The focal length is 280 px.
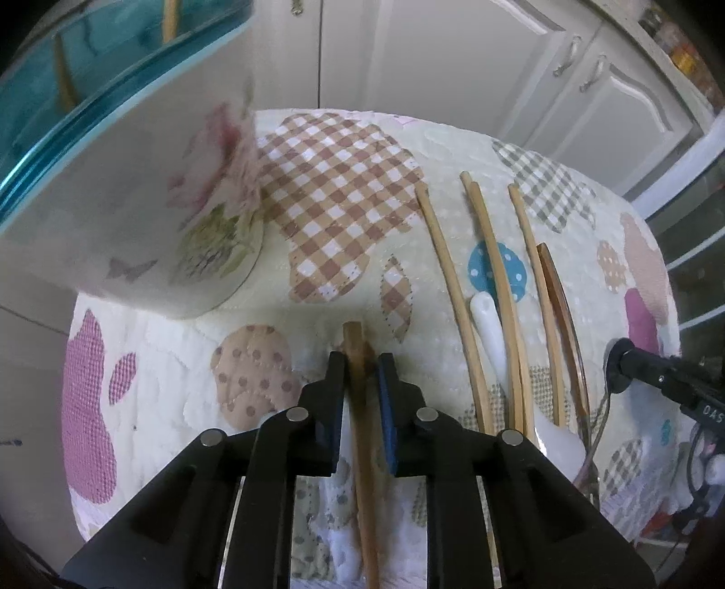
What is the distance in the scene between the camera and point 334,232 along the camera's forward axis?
5.82 inches

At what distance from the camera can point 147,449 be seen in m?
0.099

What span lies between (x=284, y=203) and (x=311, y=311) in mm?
67

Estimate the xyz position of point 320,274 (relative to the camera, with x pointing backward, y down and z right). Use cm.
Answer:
(-13.9, -1.1, -1.9)

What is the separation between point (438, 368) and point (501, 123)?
0.555 meters

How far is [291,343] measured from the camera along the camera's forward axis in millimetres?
127

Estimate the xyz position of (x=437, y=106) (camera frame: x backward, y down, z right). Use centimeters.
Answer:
(-42.6, -36.0, 15.0)

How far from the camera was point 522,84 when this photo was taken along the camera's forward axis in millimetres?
330

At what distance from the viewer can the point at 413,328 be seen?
13.5 centimetres

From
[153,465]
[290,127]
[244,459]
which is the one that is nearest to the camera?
[244,459]

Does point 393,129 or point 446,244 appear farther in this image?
point 393,129

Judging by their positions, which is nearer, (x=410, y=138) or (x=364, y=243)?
(x=364, y=243)

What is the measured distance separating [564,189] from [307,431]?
0.869 feet

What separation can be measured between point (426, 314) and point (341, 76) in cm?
46.3

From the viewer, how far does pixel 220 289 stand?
117 millimetres

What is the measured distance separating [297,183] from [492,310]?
133 millimetres

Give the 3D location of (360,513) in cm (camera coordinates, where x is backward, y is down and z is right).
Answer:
(-10.1, 10.0, 0.1)

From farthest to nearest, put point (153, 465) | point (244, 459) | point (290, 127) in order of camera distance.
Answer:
1. point (290, 127)
2. point (153, 465)
3. point (244, 459)

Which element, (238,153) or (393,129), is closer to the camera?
(238,153)

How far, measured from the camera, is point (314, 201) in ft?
0.503

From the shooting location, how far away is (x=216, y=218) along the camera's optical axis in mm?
79

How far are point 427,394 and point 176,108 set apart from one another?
0.459 ft

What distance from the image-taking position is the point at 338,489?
4.16 inches
